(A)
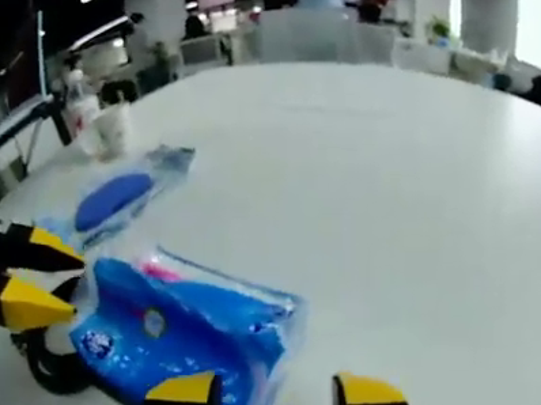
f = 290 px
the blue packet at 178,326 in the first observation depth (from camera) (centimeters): 14.5
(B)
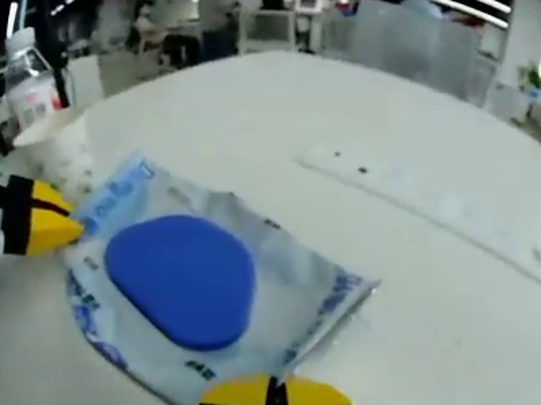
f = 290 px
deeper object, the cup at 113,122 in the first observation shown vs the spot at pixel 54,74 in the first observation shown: spot at pixel 54,74 in the first observation shown
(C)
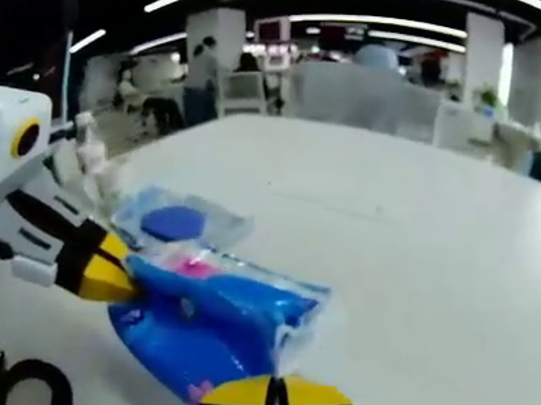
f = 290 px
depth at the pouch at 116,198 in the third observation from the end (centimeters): 30.9
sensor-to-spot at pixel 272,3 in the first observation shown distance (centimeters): 275.4
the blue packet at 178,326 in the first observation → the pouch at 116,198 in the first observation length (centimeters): 22.4
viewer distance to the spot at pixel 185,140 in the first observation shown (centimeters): 44.5
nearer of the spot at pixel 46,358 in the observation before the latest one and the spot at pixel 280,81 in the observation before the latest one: spot at pixel 46,358 in the observation before the latest one
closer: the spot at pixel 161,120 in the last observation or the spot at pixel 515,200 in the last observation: spot at pixel 515,200 in the last observation
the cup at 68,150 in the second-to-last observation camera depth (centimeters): 17.8
